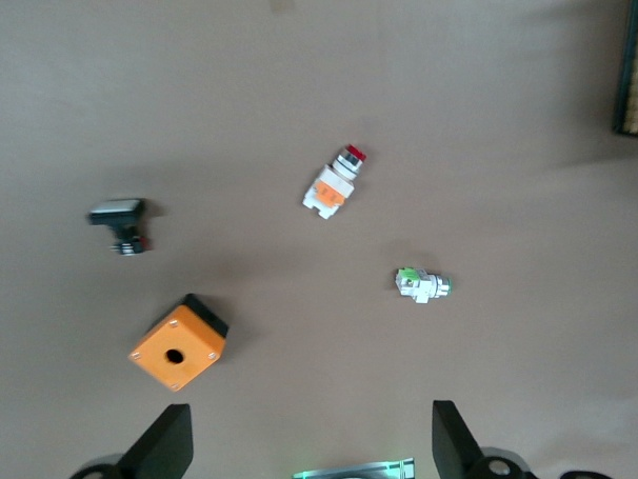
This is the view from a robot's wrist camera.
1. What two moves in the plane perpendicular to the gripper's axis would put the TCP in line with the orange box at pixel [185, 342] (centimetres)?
Left 16.4 cm, down 6.0 cm.
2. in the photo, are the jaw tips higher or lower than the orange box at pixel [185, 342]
Lower.
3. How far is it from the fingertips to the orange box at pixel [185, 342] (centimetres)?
33.8 cm.
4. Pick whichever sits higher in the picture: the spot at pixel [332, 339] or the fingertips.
The spot at pixel [332, 339].
